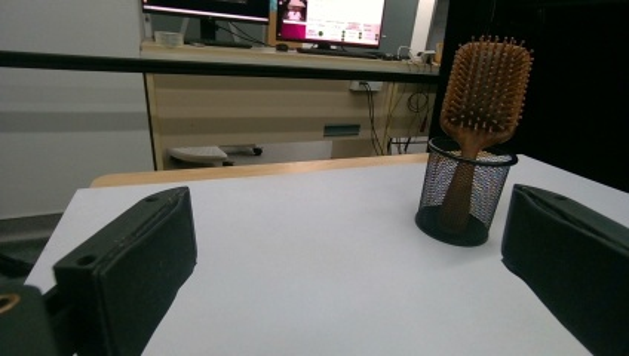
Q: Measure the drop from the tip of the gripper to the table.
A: about 139 mm
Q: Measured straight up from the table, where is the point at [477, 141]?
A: about 102 mm
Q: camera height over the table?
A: about 190 mm
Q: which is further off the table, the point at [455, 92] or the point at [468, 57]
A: the point at [468, 57]
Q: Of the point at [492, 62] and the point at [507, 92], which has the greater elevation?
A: the point at [492, 62]
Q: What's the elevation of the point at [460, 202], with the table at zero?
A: about 49 mm
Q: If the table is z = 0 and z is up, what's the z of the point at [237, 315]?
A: about 0 mm
